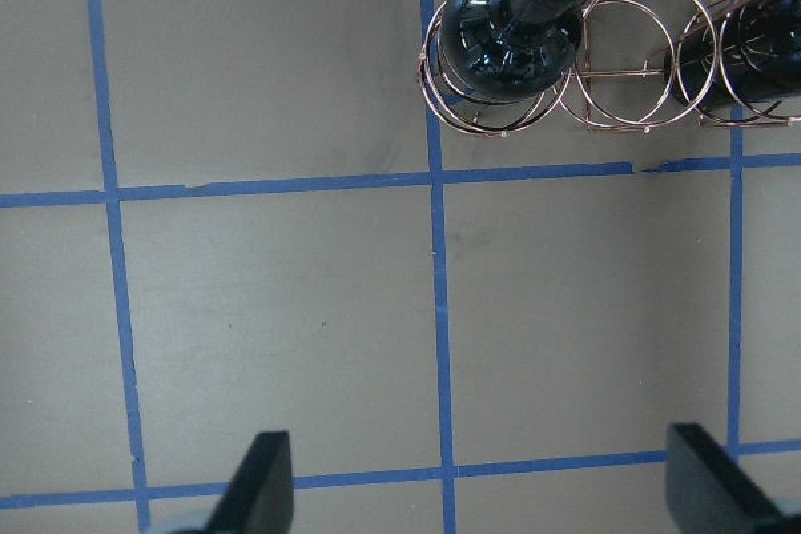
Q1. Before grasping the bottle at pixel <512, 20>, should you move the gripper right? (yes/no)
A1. Yes

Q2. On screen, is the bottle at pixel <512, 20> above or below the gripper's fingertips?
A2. Above

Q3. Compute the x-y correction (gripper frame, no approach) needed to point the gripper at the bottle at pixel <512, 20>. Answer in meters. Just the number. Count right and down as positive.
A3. 0.025, -0.133

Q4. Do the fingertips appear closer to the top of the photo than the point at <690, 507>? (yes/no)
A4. Yes

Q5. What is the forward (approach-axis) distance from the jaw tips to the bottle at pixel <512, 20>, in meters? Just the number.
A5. 0.125

